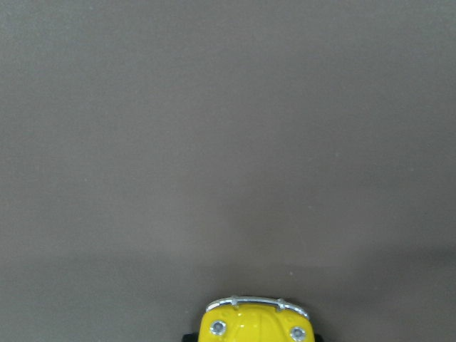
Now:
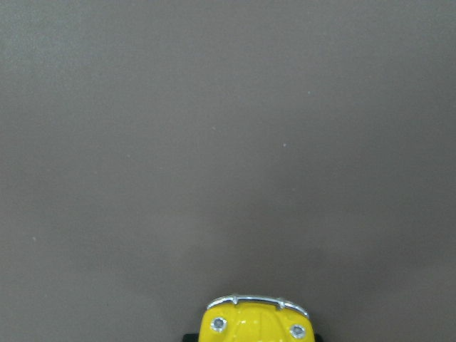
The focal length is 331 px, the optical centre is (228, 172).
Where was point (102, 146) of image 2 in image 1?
[72, 330]
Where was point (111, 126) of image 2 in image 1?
[78, 311]
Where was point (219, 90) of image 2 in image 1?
[190, 272]
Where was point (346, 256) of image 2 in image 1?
out of view
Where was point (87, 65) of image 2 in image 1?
[43, 249]
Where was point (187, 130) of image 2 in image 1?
[159, 312]
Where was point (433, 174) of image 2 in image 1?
out of view
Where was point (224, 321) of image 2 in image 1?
moved
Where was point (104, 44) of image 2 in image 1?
[59, 227]
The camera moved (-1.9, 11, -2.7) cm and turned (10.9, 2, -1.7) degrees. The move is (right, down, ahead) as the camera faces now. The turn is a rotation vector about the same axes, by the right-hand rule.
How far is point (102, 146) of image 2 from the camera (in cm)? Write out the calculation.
Match in image 1: (72, 330)
Lens distortion: small
With the camera's turn undone = (72, 330) rotated by (-10.9, -2, 1.7) degrees = (31, 414)
Disparity in y = 414 - 146 = 268 px
Pixels from centre = 414 - 172 = 242 px
Depth = (focal length * move down - pixels from centre * move ahead) / disparity = (331 * 11 - 242 * (-2.7)) / 268 = (3641 - (-653.4)) / 268 = 4294.4 / 268 = 16.0 cm
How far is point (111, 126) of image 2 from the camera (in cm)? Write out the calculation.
Match in image 1: (78, 311)
Lens distortion: small
With the camera's turn undone = (78, 311) rotated by (-10.9, -2, 1.7) degrees = (41, 391)
Disparity in y = 391 - 126 = 265 px
Pixels from centre = 391 - 172 = 219 px
Depth = (focal length * move down - pixels from centre * move ahead) / disparity = (331 * 11 - 219 * (-2.7)) / 265 = (3641 - (-591.3)) / 265 = 4232.3 / 265 = 16.0 cm
